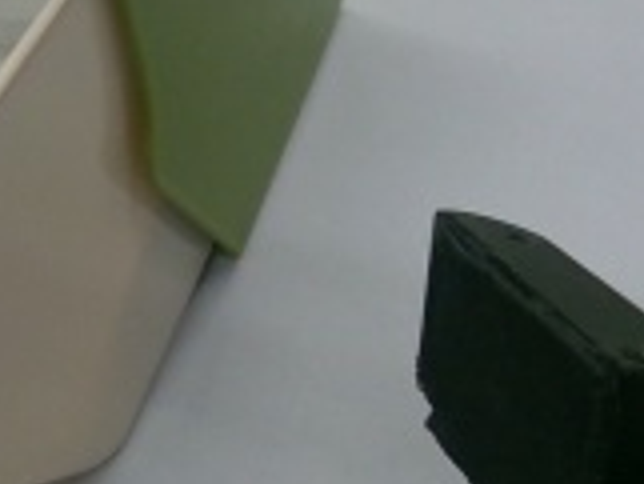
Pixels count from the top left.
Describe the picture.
A blurry close-up shows a beige object with a green part at the left and a dark, rough-edged block at the lower right, against a plain pale surface.
I want to know how far the point at (202,402) is from the camera.
approx. 0.222 meters
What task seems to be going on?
It isn't clear, but the gripper may be approaching or handling something on a pale surface.
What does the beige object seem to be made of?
Probably smooth plastic
Estimate the camera's range to the spot seen at (66,238).
approx. 0.163 meters
ok so the point at (410,366) and the point at (478,122), which one is further away from the camera in this shot
the point at (478,122)
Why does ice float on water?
Ice floats because it is less dense than liquid water.
